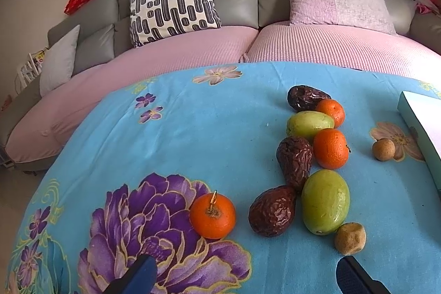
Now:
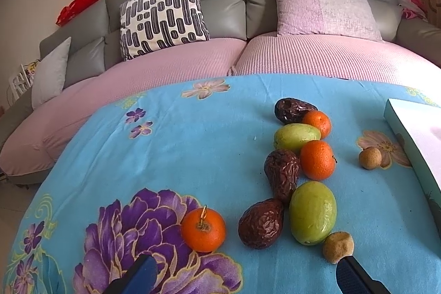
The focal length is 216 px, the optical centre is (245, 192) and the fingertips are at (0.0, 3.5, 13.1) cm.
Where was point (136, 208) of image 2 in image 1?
[144, 193]
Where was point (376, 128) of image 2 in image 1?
[390, 120]
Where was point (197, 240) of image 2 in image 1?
[206, 226]
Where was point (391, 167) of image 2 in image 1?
[404, 160]
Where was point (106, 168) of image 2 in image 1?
[114, 153]
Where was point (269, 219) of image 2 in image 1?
[281, 206]
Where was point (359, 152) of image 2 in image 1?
[372, 143]
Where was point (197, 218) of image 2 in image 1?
[206, 204]
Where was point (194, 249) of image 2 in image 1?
[202, 235]
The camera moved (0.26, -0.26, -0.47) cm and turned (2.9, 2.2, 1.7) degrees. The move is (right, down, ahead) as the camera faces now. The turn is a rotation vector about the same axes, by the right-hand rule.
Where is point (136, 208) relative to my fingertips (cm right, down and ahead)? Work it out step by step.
Match in image 1: (144, 193)
Lens distortion: too large to triangulate
Depth ≈ 20.7 cm
Right of the camera ≈ -11.4 cm
Down from the camera ≈ 1.6 cm
From the fingertips = (right, down, depth) − fingertips = (-11.4, 1.6, 20.7) − (0.0, 3.5, 13.1) = (-11.4, -1.9, 7.6) cm
Between the fingers? no
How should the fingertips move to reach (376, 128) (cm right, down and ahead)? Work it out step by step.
Match in image 1: (390, 120)
Lens distortion: too large to triangulate
Depth ≈ 25.2 cm
Right of the camera ≈ 18.3 cm
Down from the camera ≈ -8.9 cm
From the fingertips = (right, down, depth) − fingertips = (18.3, -8.9, 25.2) − (0.0, 3.5, 13.1) = (18.3, -12.4, 12.1) cm
Between the fingers? no
